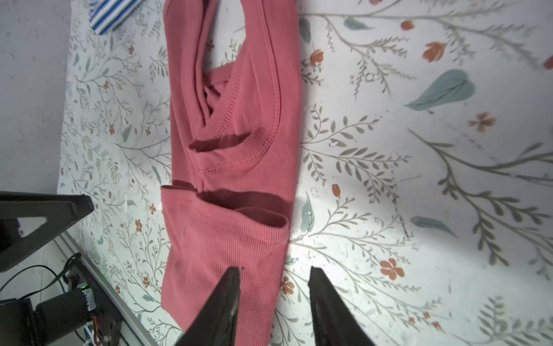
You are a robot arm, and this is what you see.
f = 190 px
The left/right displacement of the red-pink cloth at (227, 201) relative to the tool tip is 0.042 m left.
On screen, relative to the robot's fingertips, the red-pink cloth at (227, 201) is higher.
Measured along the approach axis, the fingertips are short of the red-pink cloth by 0.086 m.
